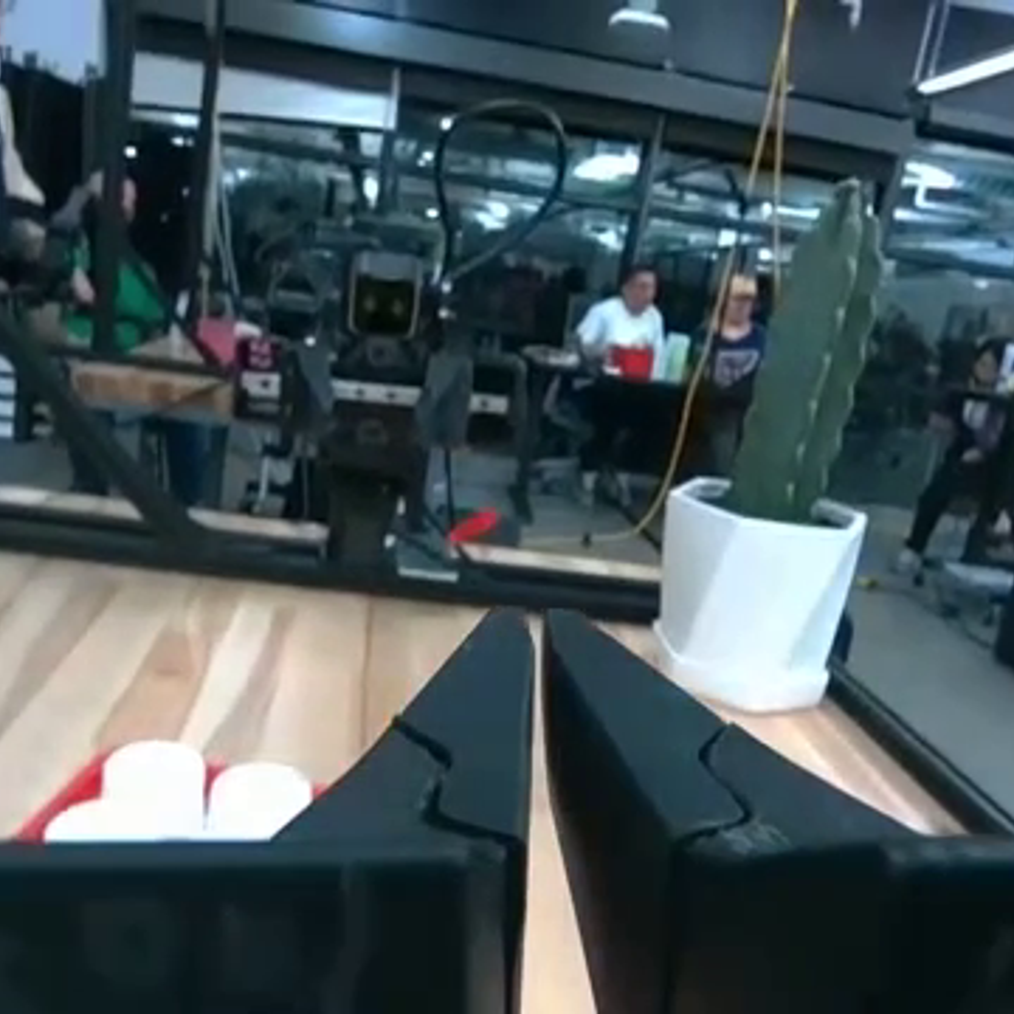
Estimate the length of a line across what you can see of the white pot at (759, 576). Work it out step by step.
Real span: about 12.6 cm
Edge pixels: (664, 581), (841, 617)
Span in pixels = sqrt((841 - 664)^2 + (617 - 581)^2) = 181 px
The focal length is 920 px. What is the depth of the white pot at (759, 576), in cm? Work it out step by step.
Distance from the camera = focal length * real span / span in pixels = 920 * 12.6 / 181 = 64.0 cm
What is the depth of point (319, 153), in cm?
410.9
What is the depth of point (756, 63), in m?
4.359
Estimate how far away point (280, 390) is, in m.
0.591
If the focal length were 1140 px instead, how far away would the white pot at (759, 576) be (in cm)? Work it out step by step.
Distance from the camera = focal length * real span / span in pixels = 1140 * 12.6 / 181 = 79.4 cm
